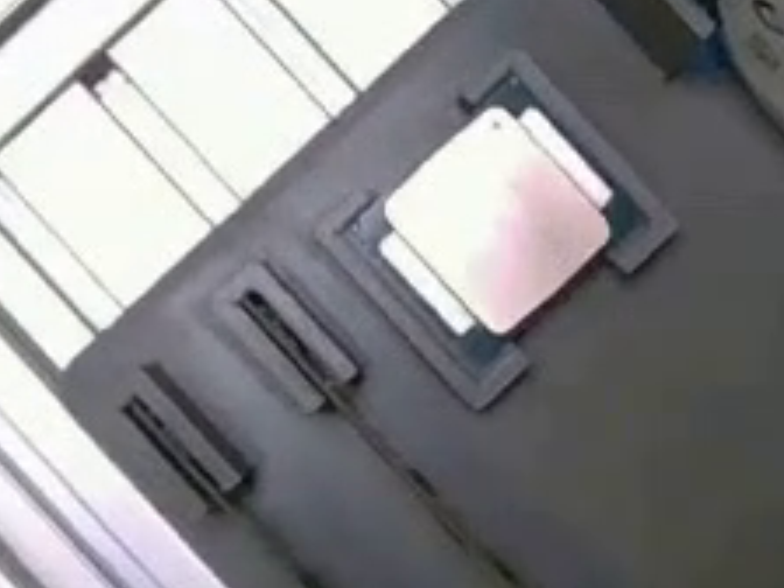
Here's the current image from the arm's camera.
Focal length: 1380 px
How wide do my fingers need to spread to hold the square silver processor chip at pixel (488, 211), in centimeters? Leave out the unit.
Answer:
4.3
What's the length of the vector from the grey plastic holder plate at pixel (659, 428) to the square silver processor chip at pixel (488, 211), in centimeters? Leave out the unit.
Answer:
6.7
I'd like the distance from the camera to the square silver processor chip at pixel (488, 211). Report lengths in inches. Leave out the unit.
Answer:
12.5
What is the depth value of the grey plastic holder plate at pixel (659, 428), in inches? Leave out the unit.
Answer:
13.0
